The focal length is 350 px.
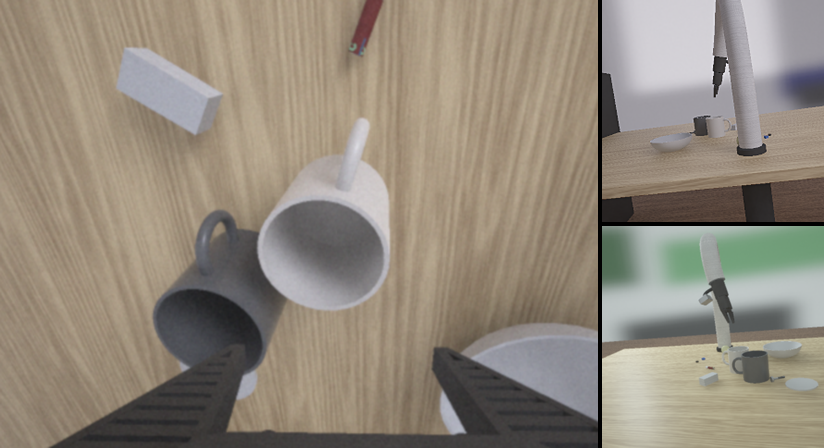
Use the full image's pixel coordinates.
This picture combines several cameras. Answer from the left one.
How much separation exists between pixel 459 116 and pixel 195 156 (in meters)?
0.206

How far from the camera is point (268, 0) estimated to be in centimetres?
24.2

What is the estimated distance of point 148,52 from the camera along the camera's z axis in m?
0.266

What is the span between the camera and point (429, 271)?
300mm

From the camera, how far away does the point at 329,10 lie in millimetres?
237

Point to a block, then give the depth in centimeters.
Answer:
[168,90], 25.6 centimeters

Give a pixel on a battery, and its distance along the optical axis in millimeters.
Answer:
[368, 13], 223 millimeters

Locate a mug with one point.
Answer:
(329, 234)

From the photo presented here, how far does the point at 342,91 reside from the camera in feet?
0.837

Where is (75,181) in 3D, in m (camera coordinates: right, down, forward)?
(-0.210, -0.039, 0.340)

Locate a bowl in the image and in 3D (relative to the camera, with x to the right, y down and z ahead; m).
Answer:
(576, 374), at (0.251, 0.137, 0.307)

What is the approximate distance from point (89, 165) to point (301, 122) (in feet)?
0.667

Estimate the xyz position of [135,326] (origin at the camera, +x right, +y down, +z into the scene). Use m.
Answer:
(-0.191, 0.122, 0.413)

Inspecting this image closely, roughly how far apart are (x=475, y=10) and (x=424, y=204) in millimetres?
127

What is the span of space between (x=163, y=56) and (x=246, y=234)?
0.493 feet

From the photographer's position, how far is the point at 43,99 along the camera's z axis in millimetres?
310

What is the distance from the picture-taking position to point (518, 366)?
31.7cm

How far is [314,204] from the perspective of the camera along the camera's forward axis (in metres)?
0.292
